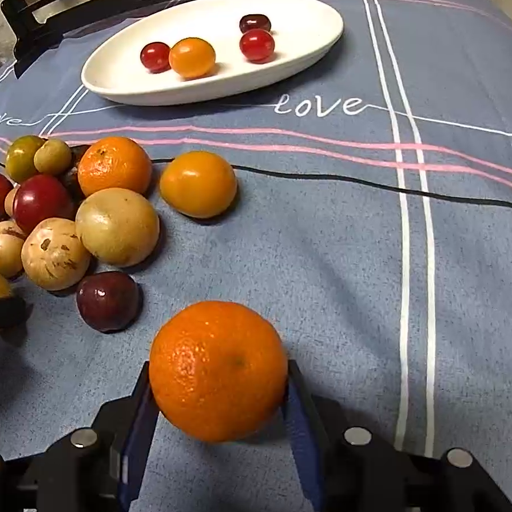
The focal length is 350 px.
Prompt: Does a leftward nudge carry the dark fruit located at x=107, y=298 toward the centre or away from the centre of the image?
Response: away from the centre

Prompt: Which direction, right or left, would a camera pan that heads toward the dark fruit located at x=107, y=298?
Response: left

